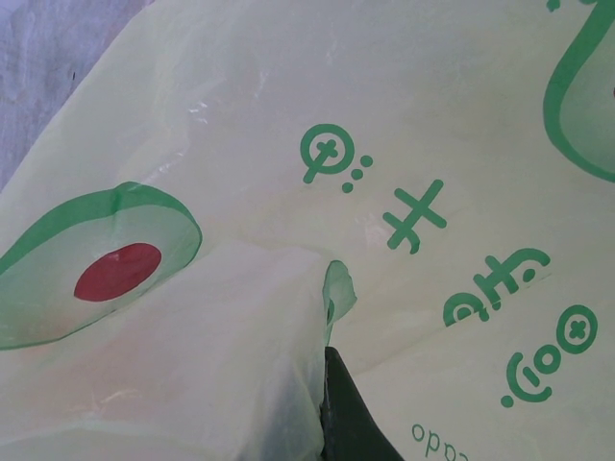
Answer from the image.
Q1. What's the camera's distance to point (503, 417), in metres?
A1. About 0.183 metres.

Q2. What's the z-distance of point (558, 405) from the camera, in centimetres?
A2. The camera is 17.3 centimetres from point (558, 405).

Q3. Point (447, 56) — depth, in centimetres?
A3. Roughly 20.4 centimetres from the viewpoint.

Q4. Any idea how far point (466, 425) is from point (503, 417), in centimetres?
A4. roughly 1.8 centimetres

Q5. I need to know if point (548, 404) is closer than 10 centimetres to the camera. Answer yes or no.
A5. no

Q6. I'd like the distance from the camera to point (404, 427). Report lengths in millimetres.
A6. 201 millimetres.

